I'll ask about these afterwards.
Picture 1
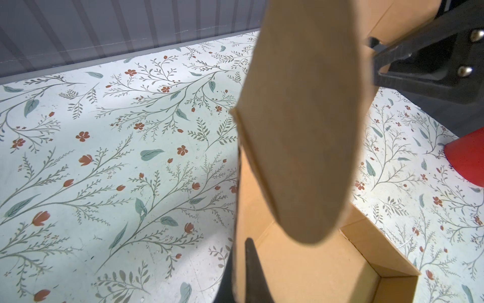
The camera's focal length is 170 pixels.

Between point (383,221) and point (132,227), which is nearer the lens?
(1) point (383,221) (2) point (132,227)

2

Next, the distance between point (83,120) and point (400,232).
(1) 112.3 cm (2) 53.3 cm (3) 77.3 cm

2

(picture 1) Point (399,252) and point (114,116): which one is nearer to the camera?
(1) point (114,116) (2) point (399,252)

2

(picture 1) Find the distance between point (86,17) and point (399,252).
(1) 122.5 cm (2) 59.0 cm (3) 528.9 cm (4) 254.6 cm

2

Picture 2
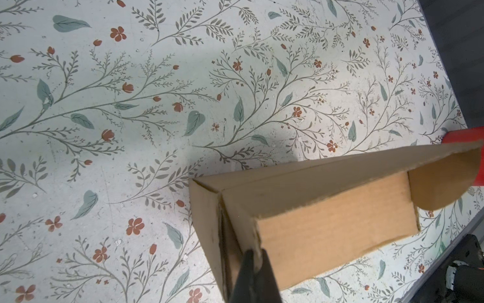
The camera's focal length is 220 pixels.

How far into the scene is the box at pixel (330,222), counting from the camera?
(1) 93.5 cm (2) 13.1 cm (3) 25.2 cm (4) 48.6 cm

2

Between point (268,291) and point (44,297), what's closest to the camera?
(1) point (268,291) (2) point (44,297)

1

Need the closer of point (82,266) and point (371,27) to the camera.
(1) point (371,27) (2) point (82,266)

2

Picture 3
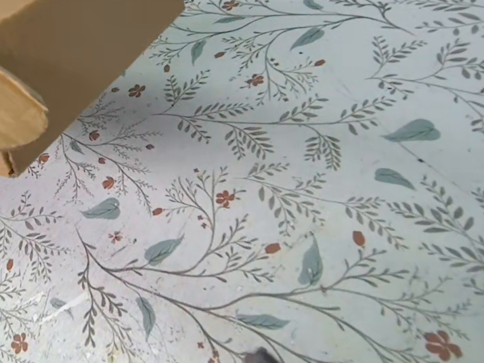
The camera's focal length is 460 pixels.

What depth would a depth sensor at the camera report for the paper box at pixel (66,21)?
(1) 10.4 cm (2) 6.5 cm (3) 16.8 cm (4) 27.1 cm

3

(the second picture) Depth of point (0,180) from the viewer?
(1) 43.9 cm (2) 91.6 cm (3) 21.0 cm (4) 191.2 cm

3

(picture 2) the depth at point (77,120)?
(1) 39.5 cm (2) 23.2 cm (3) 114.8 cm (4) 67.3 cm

2

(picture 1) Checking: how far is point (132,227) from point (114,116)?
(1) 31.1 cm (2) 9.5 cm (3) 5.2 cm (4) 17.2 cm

4

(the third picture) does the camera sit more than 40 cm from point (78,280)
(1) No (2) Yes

1

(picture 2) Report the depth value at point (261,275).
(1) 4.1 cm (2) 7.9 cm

2

